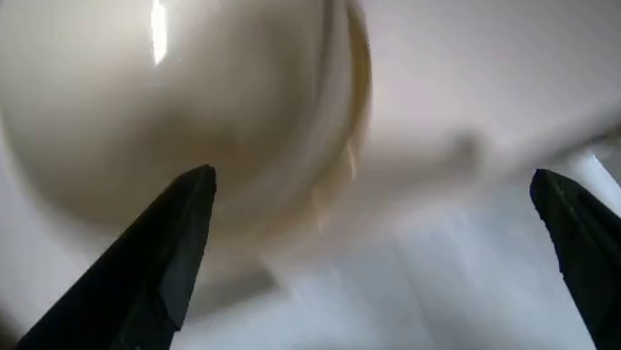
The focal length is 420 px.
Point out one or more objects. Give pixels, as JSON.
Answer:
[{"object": "bowl", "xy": [168, 89]}]

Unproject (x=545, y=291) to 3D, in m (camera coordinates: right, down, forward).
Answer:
(0.301, 0.149, 0.513)

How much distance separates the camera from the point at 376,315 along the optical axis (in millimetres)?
601

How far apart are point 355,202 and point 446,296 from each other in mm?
202

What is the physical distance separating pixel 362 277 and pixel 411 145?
9.41 inches

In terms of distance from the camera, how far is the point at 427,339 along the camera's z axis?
56.9cm

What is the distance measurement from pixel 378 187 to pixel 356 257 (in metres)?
0.172

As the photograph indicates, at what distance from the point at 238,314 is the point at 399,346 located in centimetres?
26.8

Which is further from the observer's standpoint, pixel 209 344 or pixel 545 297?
pixel 209 344

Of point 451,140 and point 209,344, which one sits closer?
point 451,140

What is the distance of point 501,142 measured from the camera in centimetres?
42.1

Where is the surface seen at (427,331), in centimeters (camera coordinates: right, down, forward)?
(16.4, 21.8, 57.0)

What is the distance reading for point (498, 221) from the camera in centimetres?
54.1

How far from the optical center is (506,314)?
53.0 centimetres

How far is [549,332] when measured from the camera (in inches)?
19.98

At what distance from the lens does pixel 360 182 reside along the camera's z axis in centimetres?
48.7

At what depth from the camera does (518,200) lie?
53.3cm
